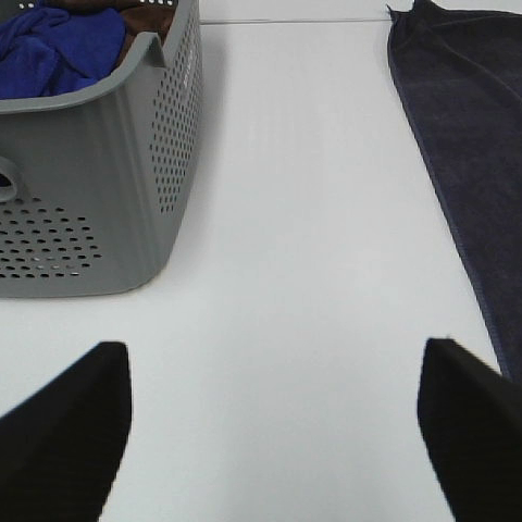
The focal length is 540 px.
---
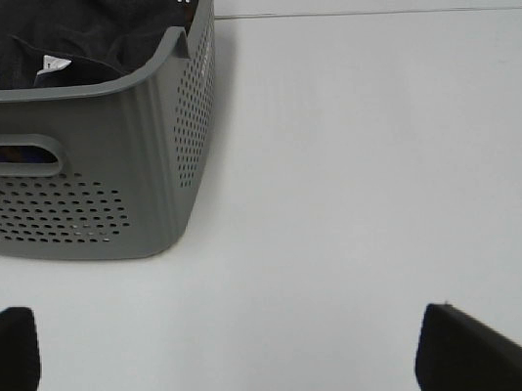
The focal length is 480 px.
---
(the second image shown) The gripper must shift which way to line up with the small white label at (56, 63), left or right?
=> left
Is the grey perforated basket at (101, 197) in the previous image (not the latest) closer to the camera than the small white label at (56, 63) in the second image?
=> yep
